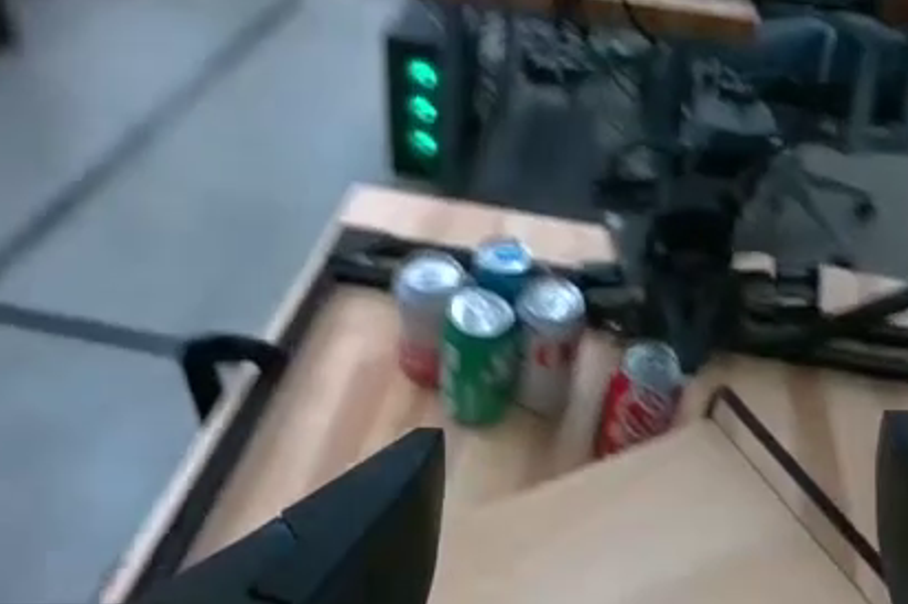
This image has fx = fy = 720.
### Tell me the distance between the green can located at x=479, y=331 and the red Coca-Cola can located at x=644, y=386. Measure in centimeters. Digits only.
14.1

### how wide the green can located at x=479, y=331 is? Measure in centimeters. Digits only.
6.5

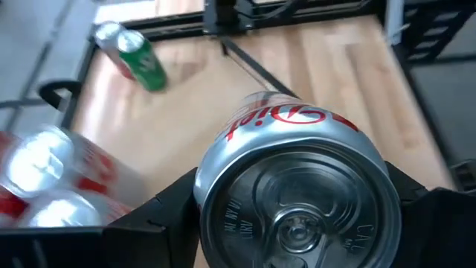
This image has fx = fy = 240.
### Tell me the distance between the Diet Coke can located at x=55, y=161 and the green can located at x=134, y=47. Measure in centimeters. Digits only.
33.5

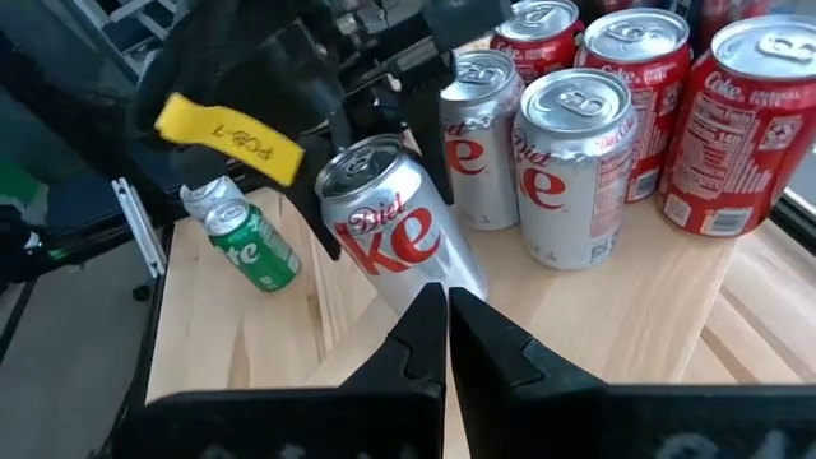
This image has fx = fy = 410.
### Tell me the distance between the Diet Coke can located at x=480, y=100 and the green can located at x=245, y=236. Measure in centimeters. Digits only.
32.1

